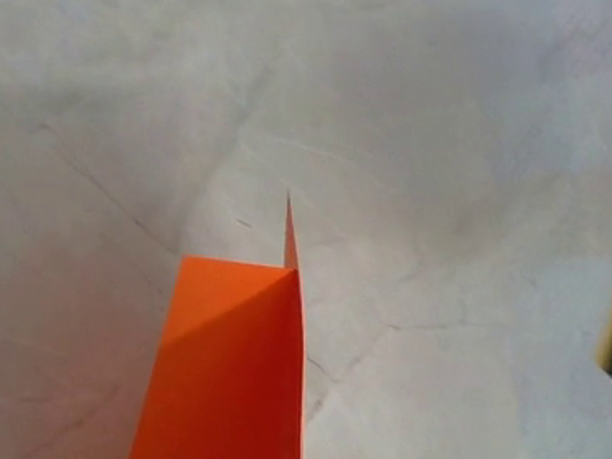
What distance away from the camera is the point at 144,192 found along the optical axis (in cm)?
15.4

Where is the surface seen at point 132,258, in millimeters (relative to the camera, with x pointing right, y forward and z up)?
(-40, 149, -7)

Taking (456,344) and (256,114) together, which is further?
(456,344)

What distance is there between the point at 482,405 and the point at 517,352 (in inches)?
1.80

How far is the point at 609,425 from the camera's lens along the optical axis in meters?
0.428

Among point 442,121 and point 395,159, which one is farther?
point 442,121

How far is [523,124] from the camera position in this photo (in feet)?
1.127

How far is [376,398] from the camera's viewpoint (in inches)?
8.62

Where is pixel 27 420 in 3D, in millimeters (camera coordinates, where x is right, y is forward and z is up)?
(-56, 125, -38)

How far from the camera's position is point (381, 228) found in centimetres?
23.1

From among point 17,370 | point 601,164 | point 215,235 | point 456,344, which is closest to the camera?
point 17,370

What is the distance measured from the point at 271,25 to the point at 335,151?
44 millimetres

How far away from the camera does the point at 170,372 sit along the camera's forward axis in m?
0.146

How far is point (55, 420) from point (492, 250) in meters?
0.222

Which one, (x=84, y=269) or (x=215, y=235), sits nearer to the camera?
(x=84, y=269)

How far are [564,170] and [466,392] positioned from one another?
17.8cm

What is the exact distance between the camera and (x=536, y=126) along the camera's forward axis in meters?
0.359

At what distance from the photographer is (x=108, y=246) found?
0.144 metres

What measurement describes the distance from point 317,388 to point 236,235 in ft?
0.183

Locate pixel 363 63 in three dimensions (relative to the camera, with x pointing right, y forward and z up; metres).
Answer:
(0.020, 0.231, 0.057)

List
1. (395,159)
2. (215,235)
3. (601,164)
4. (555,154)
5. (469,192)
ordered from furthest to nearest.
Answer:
(601,164)
(555,154)
(469,192)
(395,159)
(215,235)

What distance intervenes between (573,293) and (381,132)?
0.696 feet

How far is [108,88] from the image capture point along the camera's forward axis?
0.148 meters
